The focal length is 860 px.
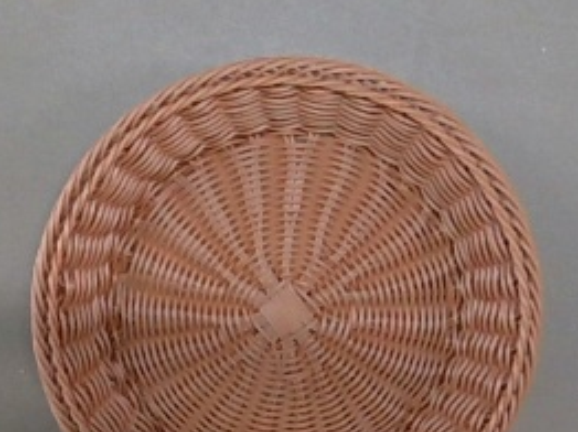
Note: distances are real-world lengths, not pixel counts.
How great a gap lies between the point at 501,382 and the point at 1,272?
1.032ft

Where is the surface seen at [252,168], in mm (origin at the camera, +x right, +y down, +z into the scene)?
(-23, -28, 528)

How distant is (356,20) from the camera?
540mm

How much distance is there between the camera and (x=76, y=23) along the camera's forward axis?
528 mm

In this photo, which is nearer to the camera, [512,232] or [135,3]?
[512,232]

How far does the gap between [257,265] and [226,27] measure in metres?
0.145

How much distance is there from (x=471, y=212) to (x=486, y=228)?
0.013m

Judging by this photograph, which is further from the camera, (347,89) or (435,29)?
(435,29)

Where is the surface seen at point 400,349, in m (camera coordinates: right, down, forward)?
(0.069, 0.084, 0.538)

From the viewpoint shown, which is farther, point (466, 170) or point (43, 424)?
point (43, 424)

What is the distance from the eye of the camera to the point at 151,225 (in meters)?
0.525

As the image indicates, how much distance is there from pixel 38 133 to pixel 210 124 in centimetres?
11.2

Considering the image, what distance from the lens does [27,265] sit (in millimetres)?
533

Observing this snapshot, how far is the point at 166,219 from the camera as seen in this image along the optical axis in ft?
1.725

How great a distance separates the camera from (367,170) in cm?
53.1

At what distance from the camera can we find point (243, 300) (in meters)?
0.531

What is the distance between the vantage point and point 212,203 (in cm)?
52.8

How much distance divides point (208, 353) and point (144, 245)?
3.10 inches

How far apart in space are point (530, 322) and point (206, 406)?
0.201 metres

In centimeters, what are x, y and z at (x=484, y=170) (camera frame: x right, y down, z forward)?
(10.7, -2.3, 49.3)

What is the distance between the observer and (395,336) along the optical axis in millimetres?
537
